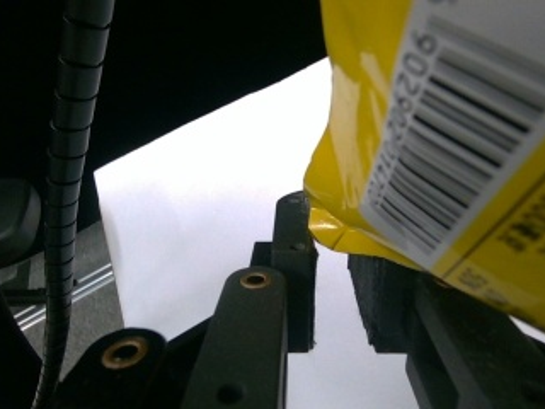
In this picture, how far from the camera is the spot at pixel (143, 307)? Answer in a sentence.
Its depth is about 24.9cm.

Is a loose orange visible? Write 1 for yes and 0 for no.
0

What's the distance to the spot at pixel (203, 275) from the camera position? Answer in a sentence.
I'd estimate 25.3cm.

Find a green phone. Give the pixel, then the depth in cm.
The camera can't see the green phone from here.

how about the barcode @ (460, 120), is it farther than 5cm from the camera
Write 1 for yes and 0 for no.
0

